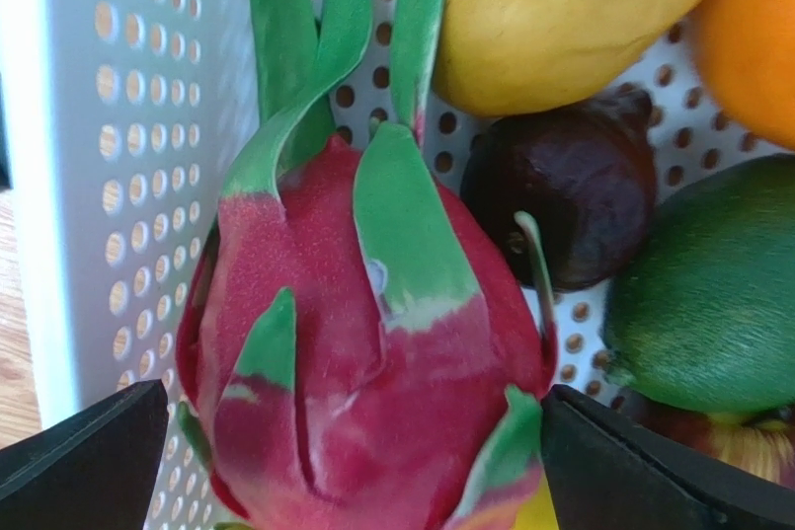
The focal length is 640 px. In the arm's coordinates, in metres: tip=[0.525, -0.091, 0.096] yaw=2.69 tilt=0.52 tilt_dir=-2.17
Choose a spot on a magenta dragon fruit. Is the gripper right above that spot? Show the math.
Magenta dragon fruit: pixel (368, 353)
Going straight down, the gripper lands at: (346, 393)
Error right in the picture ≈ 0.003 m
Error up in the picture ≈ 0.019 m
Picture right, in the arm's axes = (cos(yaw), sin(yaw)) = (cos(2.69), sin(2.69)) = (-0.900, 0.436)
Picture up, in the arm's axes = (-sin(yaw), cos(yaw)) = (-0.436, -0.900)
Move = error right · picture right + error up · picture up = 0.003 · (-0.900, 0.436) + 0.019 · (-0.436, -0.900) = (-0.011, -0.016) m
Goal = tip + move = (0.525, -0.091) + (-0.011, -0.016) = (0.514, -0.107) m
Distance to move = √((-0.011)² + (-0.016)²) = 0.019 m
Lined up (within 0.02 m)? 0.019 < 0.02, so yes
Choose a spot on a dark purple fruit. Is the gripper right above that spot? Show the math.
Dark purple fruit: pixel (561, 166)
Going straight down, the gripper lands at: (346, 393)
Error right in the picture ≈ 0.055 m
Error up in the picture ≈ 0.049 m
Picture right, in the arm's axes = (cos(yaw), sin(yaw)) = (cos(2.69), sin(2.69)) = (-0.900, 0.436)
Picture up, in the arm's axes = (-sin(yaw), cos(yaw)) = (-0.436, -0.900)
Move = error right · picture right + error up · picture up = 0.055 · (-0.900, 0.436) + 0.049 · (-0.436, -0.900) = (-0.071, -0.020) m
Goal = tip + move = (0.525, -0.091) + (-0.071, -0.020) = (0.454, -0.111) m
Distance to move = √((-0.071)² + (-0.020)²) = 0.074 m
Lined up (within 0.02 m)? 0.074 ≥ 0.02, so no
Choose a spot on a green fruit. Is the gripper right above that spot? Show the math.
Green fruit: pixel (763, 291)
Going straight down, the gripper lands at: (346, 393)
Error right in the picture ≈ 0.102 m
Error up in the picture ≈ 0.021 m
Picture right, in the arm's axes = (cos(yaw), sin(yaw)) = (cos(2.69), sin(2.69)) = (-0.900, 0.436)
Picture up, in the arm's axes = (-sin(yaw), cos(yaw)) = (-0.436, -0.900)
Move = error right · picture right + error up · picture up = 0.102 · (-0.900, 0.436) + 0.021 · (-0.436, -0.900) = (-0.101, 0.026) m
Goal = tip + move = (0.525, -0.091) + (-0.101, 0.026) = (0.424, -0.065) m
Distance to move = √((-0.101)² + 0.026²) = 0.104 m
Lined up (within 0.02 m)? 0.104 ≥ 0.02, so no
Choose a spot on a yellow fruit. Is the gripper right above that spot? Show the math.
Yellow fruit: pixel (548, 28)
Going straight down, the gripper lands at: (346, 393)
Error right in the picture ≈ 0.045 m
Error up in the picture ≈ 0.079 m
Picture right, in the arm's axes = (cos(yaw), sin(yaw)) = (cos(2.69), sin(2.69)) = (-0.900, 0.436)
Picture up, in the arm's axes = (-sin(yaw), cos(yaw)) = (-0.436, -0.900)
Move = error right · picture right + error up · picture up = 0.045 · (-0.900, 0.436) + 0.079 · (-0.436, -0.900) = (-0.075, -0.051) m
Goal = tip + move = (0.525, -0.091) + (-0.075, -0.051) = (0.450, -0.142) m
Distance to move = √((-0.075)² + (-0.051)²) = 0.091 m
Lined up (within 0.02 m)? 0.091 ≥ 0.02, so no
